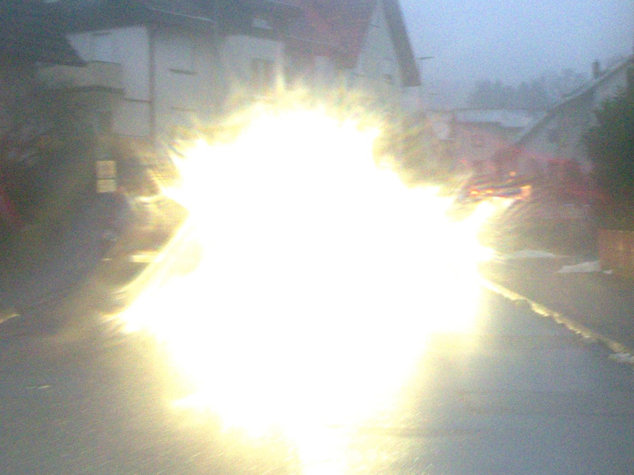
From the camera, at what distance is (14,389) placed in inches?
500

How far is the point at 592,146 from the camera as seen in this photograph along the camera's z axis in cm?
2826

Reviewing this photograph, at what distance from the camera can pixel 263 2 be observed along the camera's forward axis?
6475 centimetres

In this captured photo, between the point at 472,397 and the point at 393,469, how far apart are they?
353cm

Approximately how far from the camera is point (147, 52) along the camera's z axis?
62.9 metres

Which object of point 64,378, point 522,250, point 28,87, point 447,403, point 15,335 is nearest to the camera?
point 447,403

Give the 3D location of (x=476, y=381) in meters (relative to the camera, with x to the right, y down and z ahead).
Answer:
(1.32, 1.18, 13.63)

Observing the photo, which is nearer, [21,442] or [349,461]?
[349,461]

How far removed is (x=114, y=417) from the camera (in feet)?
36.0

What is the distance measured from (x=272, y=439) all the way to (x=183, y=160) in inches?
2104

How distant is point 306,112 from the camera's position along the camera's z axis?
70.0 metres

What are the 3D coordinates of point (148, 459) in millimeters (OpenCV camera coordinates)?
(-974, 1283, 9617)

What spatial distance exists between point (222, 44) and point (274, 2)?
9.01 feet

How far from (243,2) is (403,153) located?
50.6 feet

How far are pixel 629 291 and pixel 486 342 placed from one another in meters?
7.43

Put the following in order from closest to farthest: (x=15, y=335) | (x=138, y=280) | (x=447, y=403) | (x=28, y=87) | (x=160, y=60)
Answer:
1. (x=447, y=403)
2. (x=15, y=335)
3. (x=138, y=280)
4. (x=28, y=87)
5. (x=160, y=60)

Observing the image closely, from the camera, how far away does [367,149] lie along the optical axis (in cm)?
7551

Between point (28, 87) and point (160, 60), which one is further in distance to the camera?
point (160, 60)

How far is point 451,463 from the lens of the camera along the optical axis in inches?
372

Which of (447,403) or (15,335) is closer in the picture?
(447,403)

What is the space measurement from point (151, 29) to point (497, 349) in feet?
157

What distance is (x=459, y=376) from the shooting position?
13766 mm

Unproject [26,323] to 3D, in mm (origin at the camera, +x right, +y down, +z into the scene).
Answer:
(-3311, 968, 18898)
